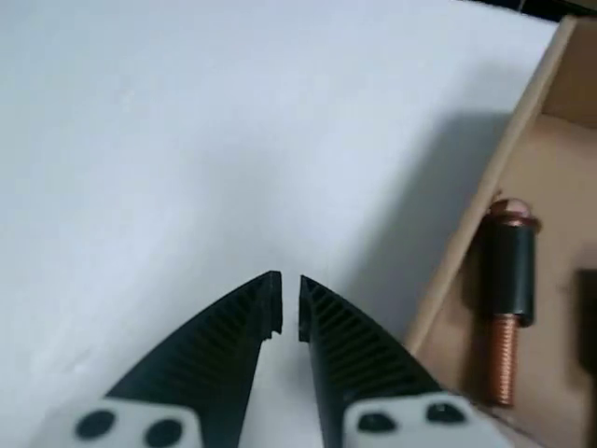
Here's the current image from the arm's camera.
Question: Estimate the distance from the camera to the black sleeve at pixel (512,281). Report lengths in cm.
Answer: 14.8

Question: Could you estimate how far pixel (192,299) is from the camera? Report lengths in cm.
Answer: 17.6

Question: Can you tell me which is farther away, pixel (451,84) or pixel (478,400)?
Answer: pixel (451,84)

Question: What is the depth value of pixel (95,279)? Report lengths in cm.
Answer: 18.7

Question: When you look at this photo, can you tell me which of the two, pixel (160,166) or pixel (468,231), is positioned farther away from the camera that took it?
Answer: pixel (160,166)

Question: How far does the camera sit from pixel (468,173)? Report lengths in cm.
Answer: 19.5

